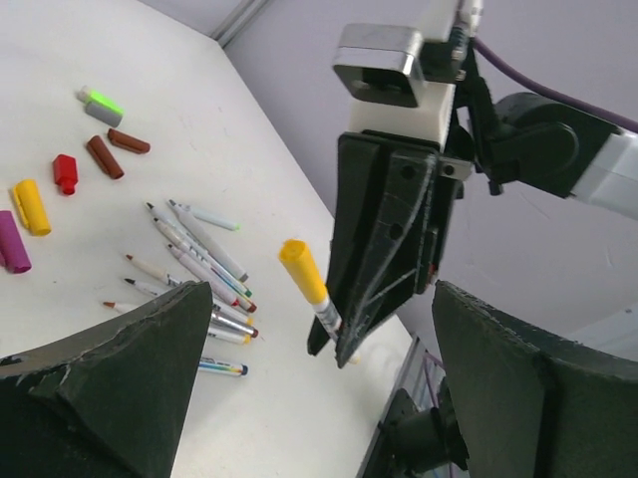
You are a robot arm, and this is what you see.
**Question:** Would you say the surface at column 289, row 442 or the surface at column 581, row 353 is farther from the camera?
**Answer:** The surface at column 289, row 442

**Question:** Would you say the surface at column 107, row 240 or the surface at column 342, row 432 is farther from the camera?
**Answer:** The surface at column 342, row 432

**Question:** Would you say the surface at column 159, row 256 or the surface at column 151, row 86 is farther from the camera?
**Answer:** The surface at column 151, row 86

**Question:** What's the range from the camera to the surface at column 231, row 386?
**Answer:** 329 mm

